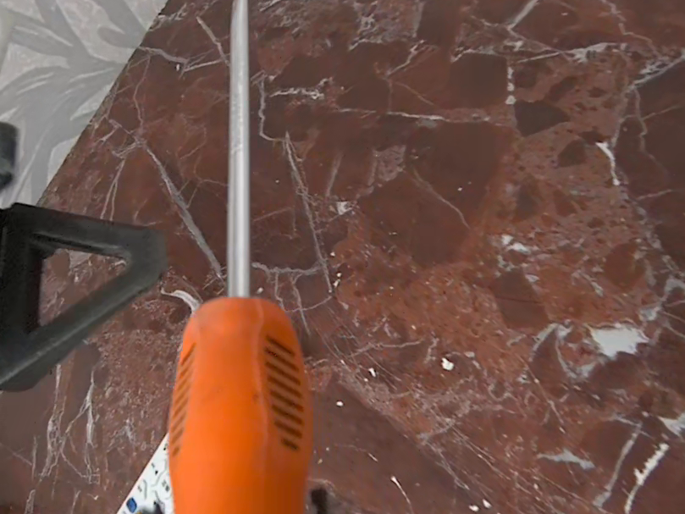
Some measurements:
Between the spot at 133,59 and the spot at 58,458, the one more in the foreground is the spot at 58,458.
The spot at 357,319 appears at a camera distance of 0.361 m.
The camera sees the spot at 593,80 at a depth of 0.358 m.
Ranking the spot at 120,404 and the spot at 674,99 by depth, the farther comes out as the spot at 120,404.
